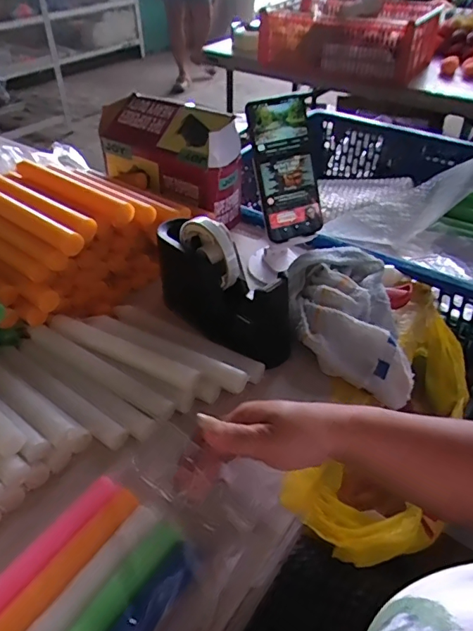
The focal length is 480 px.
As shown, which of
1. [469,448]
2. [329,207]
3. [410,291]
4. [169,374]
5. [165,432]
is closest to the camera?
[469,448]

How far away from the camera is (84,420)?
0.458 m

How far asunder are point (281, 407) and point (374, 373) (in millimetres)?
172

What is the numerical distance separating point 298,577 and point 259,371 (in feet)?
0.718

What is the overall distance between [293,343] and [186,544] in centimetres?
23.6

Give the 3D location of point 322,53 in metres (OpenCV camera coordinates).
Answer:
(0.254, -0.776, 1.413)

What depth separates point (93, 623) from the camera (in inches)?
12.51

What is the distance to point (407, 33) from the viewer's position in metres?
1.185

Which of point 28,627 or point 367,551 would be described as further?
point 367,551

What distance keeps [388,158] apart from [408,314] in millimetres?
541

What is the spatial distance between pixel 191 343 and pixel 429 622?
35.0cm

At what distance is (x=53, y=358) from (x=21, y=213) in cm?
16.2

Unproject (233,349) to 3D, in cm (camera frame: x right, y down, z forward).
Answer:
(-0.3, 3.7, 51.5)

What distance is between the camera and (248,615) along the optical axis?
357 mm

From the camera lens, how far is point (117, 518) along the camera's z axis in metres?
0.370

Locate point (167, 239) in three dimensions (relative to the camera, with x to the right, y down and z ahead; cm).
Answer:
(-7.7, -8.6, 53.6)

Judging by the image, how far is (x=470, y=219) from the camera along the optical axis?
0.841 m

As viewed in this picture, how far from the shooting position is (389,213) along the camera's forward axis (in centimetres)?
78.3

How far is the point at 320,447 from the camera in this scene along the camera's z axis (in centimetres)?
34.8

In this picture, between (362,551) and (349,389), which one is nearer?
(362,551)

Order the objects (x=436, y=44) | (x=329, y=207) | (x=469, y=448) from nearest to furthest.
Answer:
1. (x=469, y=448)
2. (x=329, y=207)
3. (x=436, y=44)

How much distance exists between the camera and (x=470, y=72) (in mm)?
1325

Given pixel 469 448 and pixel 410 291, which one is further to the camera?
pixel 410 291
